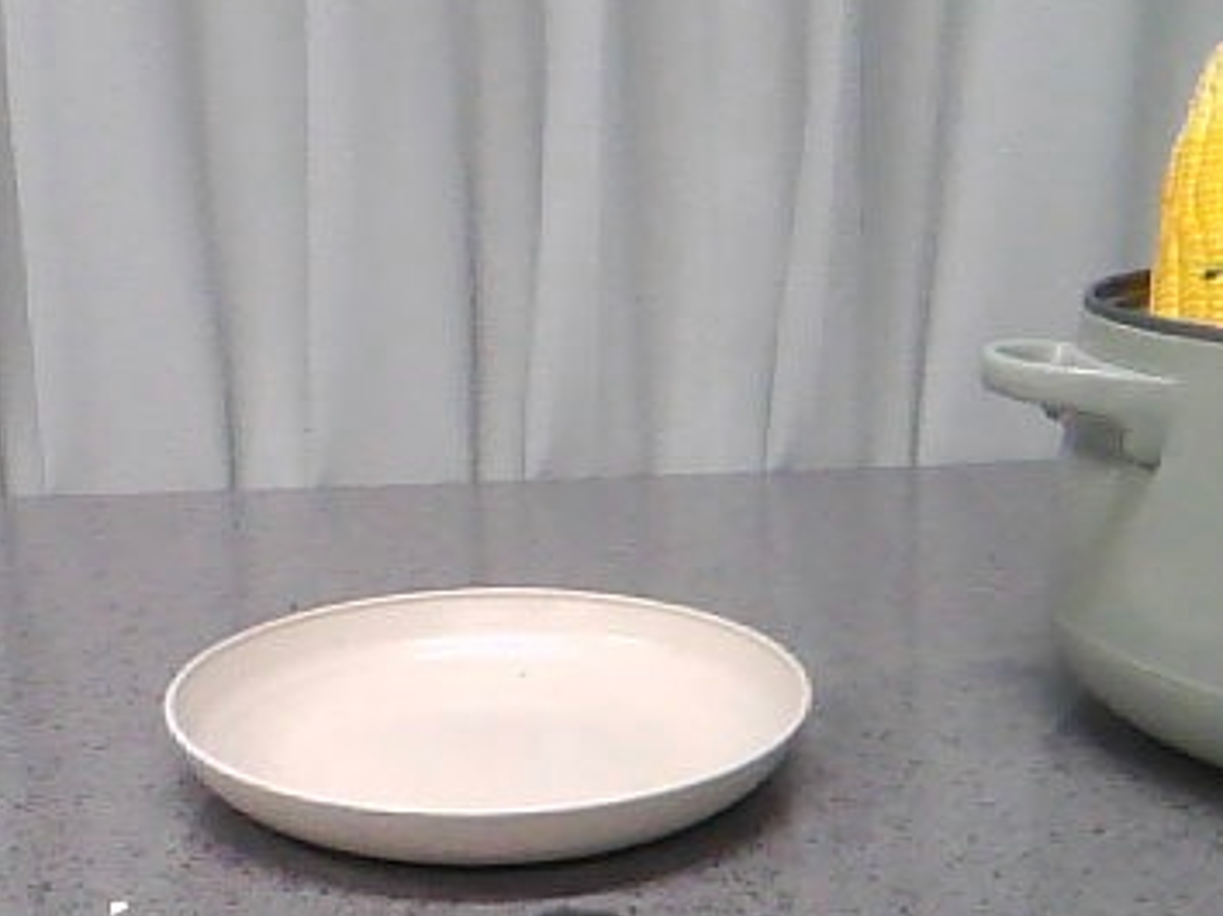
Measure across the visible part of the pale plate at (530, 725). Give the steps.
Real span ≈ 18.7 cm
Edges: (171, 725), (796, 725)
Span in the image = 796 − 171 = 625 px
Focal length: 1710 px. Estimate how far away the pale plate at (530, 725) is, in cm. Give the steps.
Depth = focal length × real span / span in the image = 1710 × 18.7 / 625 = 51.2 cm
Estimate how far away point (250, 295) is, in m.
0.902
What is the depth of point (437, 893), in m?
0.452
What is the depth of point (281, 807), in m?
0.456
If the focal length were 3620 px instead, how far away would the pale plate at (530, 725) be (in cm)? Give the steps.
Depth = focal length × real span / span in the image = 3620 × 18.7 / 625 = 108.3 cm
